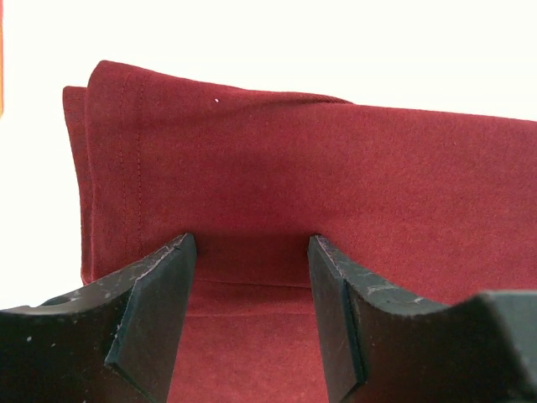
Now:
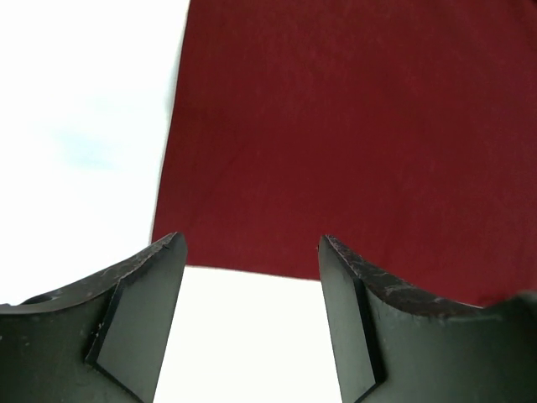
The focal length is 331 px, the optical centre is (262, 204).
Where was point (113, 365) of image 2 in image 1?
on the gripper
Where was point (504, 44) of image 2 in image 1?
out of view
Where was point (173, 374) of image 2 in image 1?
out of view
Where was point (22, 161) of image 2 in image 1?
out of view
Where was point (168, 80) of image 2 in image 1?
out of view
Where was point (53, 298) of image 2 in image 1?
on the gripper
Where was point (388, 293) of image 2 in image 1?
on the gripper
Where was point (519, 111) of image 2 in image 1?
out of view
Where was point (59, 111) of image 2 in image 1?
out of view
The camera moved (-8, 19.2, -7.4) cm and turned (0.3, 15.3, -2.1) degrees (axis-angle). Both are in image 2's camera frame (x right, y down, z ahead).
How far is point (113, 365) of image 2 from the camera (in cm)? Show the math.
In image 1: it moves with the camera, so can't triangulate
Depth by eye ≈ 8.2 cm
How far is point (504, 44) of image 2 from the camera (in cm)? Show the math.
In image 1: out of view, so can't triangulate
Depth by eye ≈ 27.1 cm
